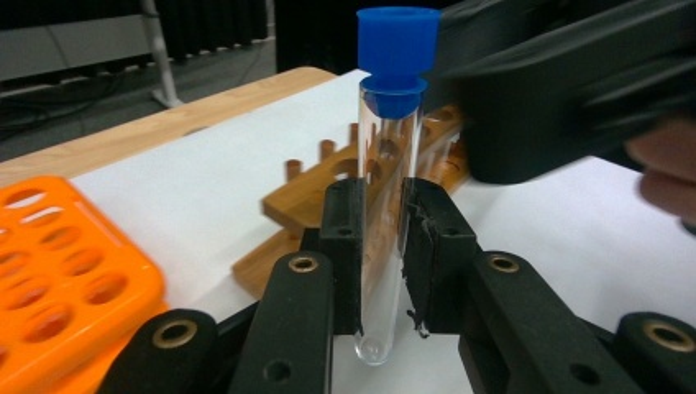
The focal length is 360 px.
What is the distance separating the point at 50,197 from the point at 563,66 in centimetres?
24.5

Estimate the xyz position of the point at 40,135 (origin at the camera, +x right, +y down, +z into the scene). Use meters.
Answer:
(-1.227, -0.249, 1.409)

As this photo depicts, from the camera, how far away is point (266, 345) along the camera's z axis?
5.2 cm

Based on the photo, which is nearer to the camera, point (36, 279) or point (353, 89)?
point (36, 279)

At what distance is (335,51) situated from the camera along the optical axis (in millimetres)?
1366

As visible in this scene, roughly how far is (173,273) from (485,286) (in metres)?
0.212

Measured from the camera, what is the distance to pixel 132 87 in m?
1.790

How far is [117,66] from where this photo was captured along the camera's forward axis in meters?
1.852

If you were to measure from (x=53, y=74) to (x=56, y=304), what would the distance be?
6.869ft

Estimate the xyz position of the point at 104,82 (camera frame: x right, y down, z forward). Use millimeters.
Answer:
(-1240, -584, 1797)

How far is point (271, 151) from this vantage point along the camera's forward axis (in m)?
0.339

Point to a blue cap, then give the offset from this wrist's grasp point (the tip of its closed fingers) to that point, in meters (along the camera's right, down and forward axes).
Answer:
[396, 50], offset (-0.002, -0.031, -0.057)

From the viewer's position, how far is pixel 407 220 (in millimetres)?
85

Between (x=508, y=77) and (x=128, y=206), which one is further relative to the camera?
(x=128, y=206)

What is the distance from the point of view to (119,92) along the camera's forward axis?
5.704 feet

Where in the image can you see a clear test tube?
(383, 189)

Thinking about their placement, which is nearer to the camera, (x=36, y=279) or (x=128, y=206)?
(x=36, y=279)

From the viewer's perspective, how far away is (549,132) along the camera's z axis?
2.59 inches

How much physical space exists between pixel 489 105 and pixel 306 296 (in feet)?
0.153
